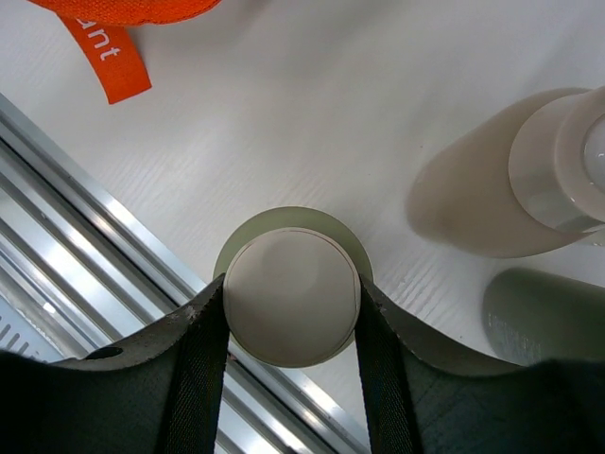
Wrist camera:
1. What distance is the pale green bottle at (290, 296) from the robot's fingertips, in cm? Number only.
2.3
